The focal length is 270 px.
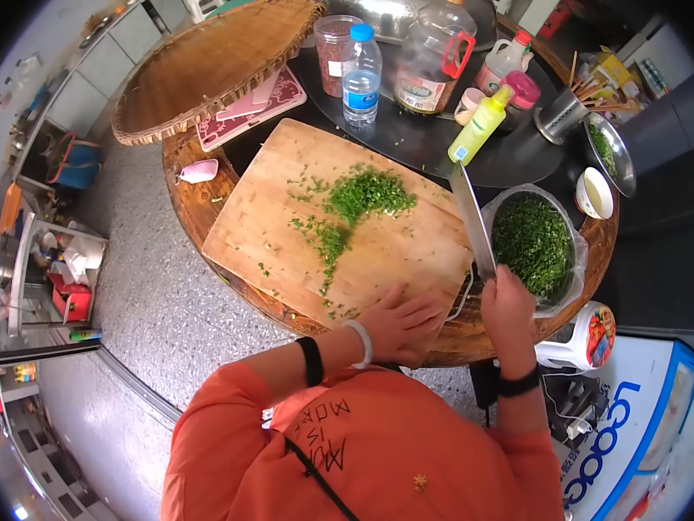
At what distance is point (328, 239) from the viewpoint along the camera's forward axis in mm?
436

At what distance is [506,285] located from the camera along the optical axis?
0.286m

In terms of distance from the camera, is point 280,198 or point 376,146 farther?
point 376,146

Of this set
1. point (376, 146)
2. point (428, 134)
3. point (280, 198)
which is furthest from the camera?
point (376, 146)

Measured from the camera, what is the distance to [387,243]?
1.434 feet

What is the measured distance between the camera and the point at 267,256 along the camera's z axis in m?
0.436

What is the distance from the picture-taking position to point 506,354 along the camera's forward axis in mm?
264

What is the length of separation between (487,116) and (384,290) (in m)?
0.323

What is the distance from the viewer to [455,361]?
44.2cm

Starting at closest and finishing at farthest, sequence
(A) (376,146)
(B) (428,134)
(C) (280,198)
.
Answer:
(C) (280,198), (B) (428,134), (A) (376,146)

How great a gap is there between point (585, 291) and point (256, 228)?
761 millimetres

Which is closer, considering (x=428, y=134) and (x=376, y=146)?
(x=428, y=134)

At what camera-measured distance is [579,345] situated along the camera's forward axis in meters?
0.770

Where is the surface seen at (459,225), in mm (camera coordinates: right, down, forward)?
(197, -63, 438)

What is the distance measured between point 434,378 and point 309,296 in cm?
106.4

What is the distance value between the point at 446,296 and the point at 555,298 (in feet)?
0.784

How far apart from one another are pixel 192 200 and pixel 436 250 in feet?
1.629

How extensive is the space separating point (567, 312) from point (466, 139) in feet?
1.468

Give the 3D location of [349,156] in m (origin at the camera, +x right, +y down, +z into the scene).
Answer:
(0.004, -0.185, 0.450)

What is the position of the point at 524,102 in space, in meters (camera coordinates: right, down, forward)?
(0.319, -0.292, 0.341)

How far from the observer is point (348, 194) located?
43.8cm

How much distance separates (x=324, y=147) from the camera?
45.8 centimetres
